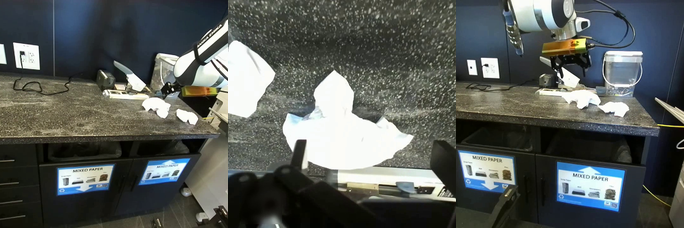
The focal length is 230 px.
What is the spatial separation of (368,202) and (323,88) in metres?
0.199

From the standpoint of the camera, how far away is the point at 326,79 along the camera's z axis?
282mm

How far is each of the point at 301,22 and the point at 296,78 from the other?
7.5 centimetres

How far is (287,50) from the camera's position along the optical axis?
273 millimetres

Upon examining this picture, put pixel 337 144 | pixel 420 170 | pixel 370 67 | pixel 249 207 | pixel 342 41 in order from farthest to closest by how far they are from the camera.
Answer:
pixel 420 170 → pixel 337 144 → pixel 370 67 → pixel 342 41 → pixel 249 207

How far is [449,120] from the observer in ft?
1.114

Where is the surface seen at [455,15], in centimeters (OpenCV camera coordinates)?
(11.1, -9.7, 23.7)

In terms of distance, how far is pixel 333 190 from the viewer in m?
0.093

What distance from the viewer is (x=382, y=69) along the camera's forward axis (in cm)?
28.5

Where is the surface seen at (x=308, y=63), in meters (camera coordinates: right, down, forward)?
(-0.041, -0.062, 0.284)

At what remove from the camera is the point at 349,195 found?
0.437 metres

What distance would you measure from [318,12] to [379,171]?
11.82 inches

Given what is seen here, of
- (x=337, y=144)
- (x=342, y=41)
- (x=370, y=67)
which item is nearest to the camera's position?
(x=342, y=41)

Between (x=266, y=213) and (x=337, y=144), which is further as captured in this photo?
(x=337, y=144)

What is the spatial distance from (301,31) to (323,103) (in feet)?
0.284

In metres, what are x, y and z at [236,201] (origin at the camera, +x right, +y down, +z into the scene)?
(-0.042, 0.034, 0.089)

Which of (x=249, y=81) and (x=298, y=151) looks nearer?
(x=298, y=151)

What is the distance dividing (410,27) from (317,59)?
108 mm

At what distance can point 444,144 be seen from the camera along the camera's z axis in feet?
0.506

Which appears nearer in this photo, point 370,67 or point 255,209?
point 255,209

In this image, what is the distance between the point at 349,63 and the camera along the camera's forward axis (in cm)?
28.1

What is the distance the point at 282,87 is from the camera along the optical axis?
0.313 meters

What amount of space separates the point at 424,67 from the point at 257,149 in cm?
31.4
